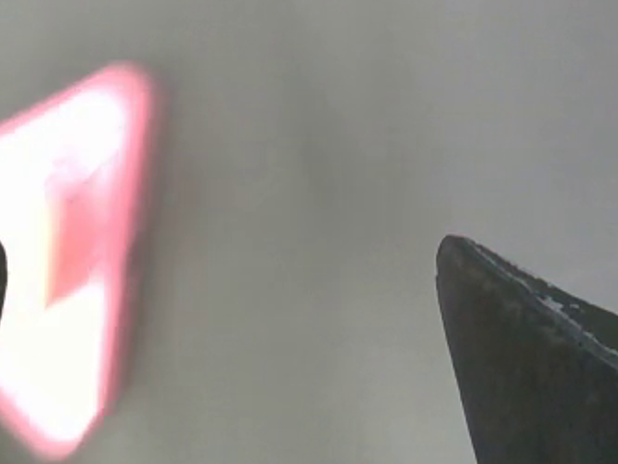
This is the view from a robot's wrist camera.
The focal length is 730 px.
the spot at (245, 446) z distance from camera (centimeters): 32.2
the spot at (392, 125) z distance from camera (centimeters): 30.4
the spot at (173, 149) z distance from camera (centimeters): 32.3
